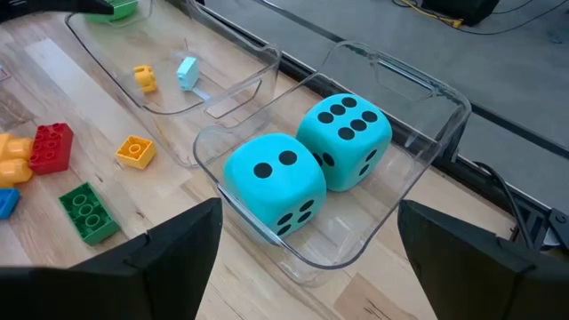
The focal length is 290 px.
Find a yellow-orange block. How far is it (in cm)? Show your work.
Pixel: (135, 154)
Edge pixels: (120, 146), (152, 157)
Apparent size = √((152 - 120)² + (157 - 146)²) = 34 px
Actual size ≈ 3.9 cm
Distance from the camera = focal length × actual size / apparent size = 290 × 3.9 / 34 = 33.3 cm
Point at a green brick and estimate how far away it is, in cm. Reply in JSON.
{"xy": [95, 225], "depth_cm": 29.2}
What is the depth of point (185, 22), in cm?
56.1
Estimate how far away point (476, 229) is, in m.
0.079
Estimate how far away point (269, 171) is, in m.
0.266
